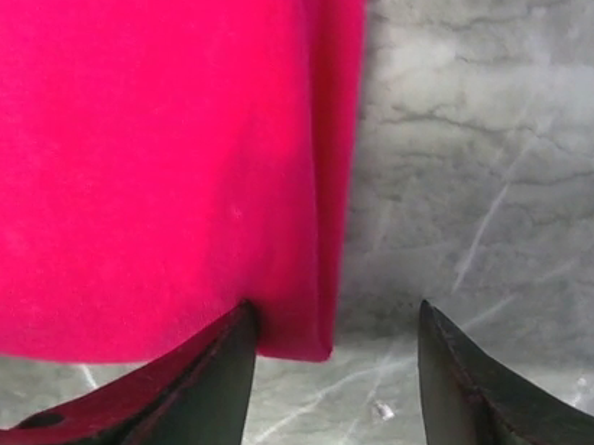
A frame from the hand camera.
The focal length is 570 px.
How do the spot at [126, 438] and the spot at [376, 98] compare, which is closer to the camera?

the spot at [126, 438]

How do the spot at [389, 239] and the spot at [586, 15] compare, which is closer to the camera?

the spot at [586, 15]

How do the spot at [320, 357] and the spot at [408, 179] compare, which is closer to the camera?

the spot at [408, 179]

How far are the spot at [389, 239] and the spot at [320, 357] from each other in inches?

1.6 inches

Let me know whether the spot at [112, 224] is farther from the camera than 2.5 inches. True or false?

true

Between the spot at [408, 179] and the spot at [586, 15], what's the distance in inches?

1.9 inches

